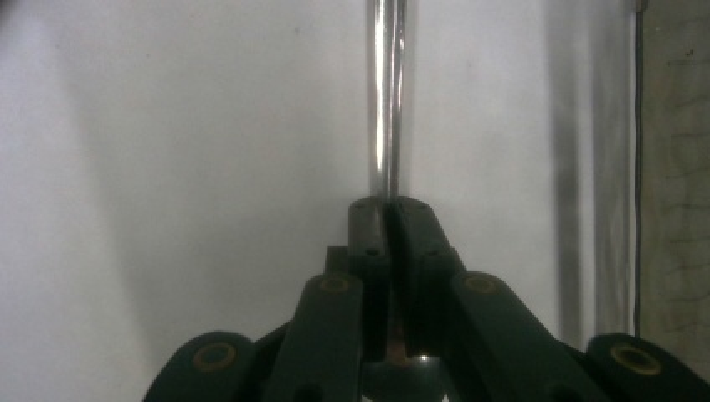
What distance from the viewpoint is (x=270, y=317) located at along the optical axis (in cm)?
11.6

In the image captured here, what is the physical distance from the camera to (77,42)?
97mm

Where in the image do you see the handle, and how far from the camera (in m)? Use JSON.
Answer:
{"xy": [385, 101], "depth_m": 0.101}

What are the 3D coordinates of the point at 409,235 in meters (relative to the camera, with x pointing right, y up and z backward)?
(0.012, -0.007, -0.078)

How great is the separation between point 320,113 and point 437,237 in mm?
49

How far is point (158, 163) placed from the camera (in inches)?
4.12

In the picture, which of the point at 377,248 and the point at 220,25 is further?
the point at 220,25

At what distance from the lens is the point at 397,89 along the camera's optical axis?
0.10 m

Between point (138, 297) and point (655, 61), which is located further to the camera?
point (138, 297)

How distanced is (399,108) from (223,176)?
0.05 meters

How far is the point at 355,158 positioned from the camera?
10.5 centimetres

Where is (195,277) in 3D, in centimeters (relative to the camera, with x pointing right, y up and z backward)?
(-4.9, -2.4, -11.3)

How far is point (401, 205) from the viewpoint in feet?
0.31

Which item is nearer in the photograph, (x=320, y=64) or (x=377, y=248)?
(x=377, y=248)

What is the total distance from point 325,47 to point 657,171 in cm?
9.6

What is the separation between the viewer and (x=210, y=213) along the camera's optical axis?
0.11 meters

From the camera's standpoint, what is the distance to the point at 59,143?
103mm

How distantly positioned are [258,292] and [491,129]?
86 millimetres
